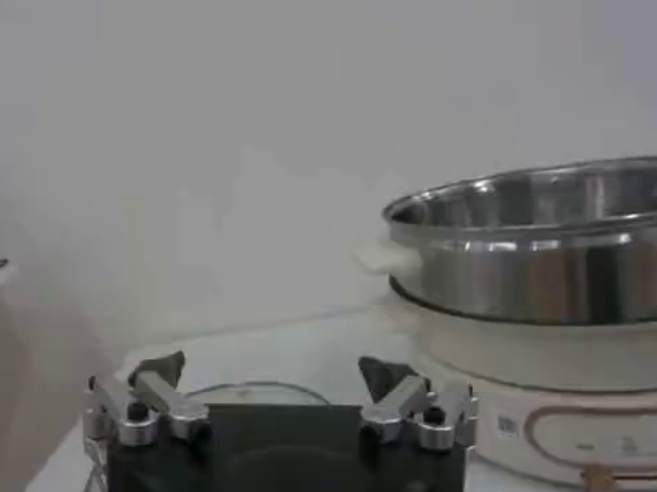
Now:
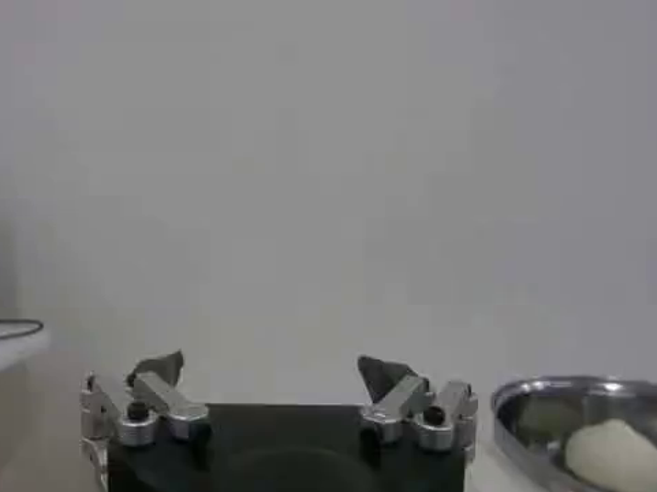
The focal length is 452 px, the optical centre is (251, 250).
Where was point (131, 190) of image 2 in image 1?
[58, 123]
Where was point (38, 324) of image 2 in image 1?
[4, 261]
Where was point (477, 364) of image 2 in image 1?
hidden
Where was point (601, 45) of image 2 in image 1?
out of view
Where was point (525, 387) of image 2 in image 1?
[415, 199]
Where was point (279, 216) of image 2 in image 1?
[198, 116]
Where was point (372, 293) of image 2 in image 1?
[296, 167]
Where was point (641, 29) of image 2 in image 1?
out of view
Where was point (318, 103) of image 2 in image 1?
out of view
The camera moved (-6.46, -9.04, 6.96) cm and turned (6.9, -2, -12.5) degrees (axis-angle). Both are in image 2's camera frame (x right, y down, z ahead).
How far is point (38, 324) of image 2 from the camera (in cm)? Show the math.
In image 1: (4, 261)
Lens distortion: small
With the camera's turn undone = (4, 261) rotated by (-6.9, 2, 12.5) degrees = (21, 263)
Parallax in y = 263 − 324 = -61 px
Pixels from centre = 263 − 250 = 13 px
Depth = (focal length × move down − pixels from centre × move ahead) ÷ parallax = (452 × (-9.04) − 13 × 6.96) ÷ (-61) = (-4086.08 − 90.48) ÷ (-61) = -4176.56 ÷ (-61) = 68.5 cm
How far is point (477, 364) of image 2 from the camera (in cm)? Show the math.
In image 1: hidden, so can't triangulate
Estimated depth ≈ 67.3 cm
